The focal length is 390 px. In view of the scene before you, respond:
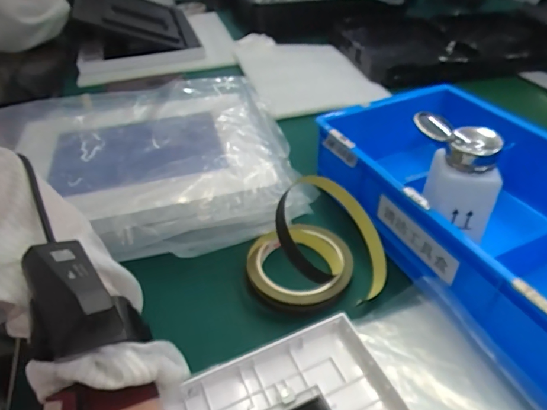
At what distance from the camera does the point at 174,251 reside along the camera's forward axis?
0.39m

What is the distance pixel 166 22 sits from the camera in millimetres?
1016

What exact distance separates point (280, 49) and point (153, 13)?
440 mm

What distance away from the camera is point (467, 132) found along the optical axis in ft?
1.04

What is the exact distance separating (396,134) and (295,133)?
185 mm

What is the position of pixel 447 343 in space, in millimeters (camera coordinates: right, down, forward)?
(135, 108, 306)

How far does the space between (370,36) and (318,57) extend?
0.20 meters

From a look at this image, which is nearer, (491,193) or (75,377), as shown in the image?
(75,377)

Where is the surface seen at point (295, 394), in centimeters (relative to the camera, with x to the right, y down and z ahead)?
(1.5, 13.4, 27.7)

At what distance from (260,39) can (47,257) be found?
0.81 m

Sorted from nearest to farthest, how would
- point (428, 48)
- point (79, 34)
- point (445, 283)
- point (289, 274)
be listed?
point (445, 283) < point (289, 274) < point (428, 48) < point (79, 34)

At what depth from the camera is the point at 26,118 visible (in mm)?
572

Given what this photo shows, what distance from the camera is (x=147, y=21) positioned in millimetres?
999

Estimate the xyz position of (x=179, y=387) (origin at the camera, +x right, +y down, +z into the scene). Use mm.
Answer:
(-66, 127, 274)

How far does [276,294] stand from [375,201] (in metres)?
0.14

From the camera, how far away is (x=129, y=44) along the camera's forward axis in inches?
36.47

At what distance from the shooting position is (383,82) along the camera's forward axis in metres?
0.72

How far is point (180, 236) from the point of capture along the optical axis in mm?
389

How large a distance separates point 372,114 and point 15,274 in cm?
38.5

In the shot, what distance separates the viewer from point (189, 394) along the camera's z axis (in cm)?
27.7

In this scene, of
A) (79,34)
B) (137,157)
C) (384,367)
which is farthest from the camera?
(79,34)

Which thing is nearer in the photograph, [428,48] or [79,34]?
[428,48]
